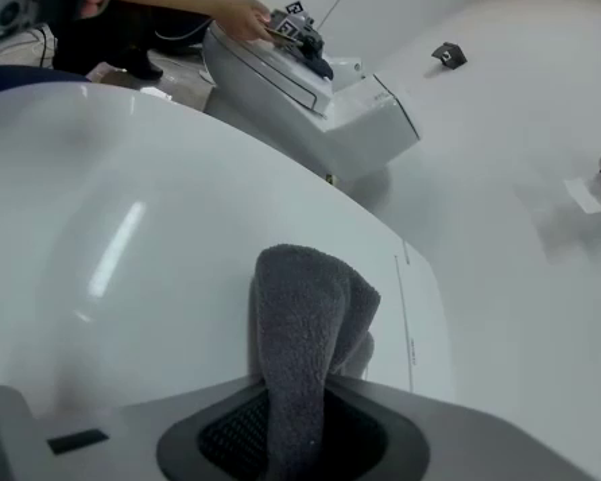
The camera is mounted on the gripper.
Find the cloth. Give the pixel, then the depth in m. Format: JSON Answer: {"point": [298, 336], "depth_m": 0.089}
